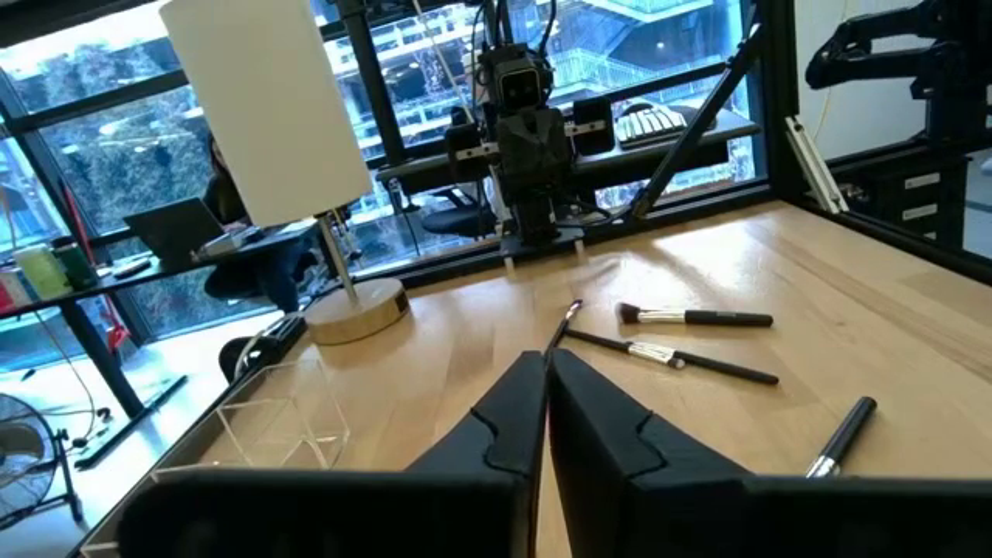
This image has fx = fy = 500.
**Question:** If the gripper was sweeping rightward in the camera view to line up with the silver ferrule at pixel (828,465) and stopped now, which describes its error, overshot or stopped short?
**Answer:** stopped short

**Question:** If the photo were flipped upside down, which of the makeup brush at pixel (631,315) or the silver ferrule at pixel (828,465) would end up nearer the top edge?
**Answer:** the silver ferrule

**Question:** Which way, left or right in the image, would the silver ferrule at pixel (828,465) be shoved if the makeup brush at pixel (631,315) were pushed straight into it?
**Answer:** right

